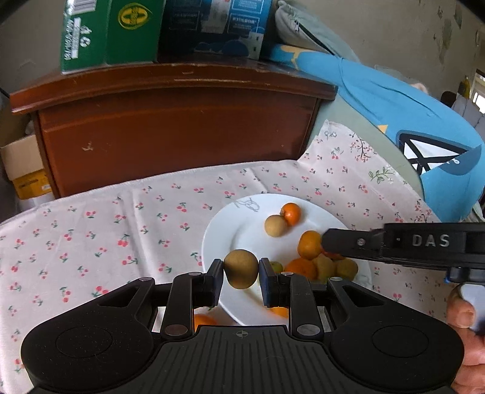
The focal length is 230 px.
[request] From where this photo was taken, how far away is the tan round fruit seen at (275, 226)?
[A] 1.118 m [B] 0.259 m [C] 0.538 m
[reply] B
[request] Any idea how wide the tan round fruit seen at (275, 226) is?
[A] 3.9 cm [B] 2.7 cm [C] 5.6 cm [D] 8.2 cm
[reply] B
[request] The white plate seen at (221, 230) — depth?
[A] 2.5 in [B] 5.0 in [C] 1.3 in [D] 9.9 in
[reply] D
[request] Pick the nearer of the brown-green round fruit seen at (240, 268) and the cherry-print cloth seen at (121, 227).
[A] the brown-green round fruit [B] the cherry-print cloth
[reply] A
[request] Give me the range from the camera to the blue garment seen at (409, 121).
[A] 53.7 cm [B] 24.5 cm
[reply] B
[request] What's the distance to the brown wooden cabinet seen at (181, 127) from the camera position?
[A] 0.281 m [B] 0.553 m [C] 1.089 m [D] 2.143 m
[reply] A
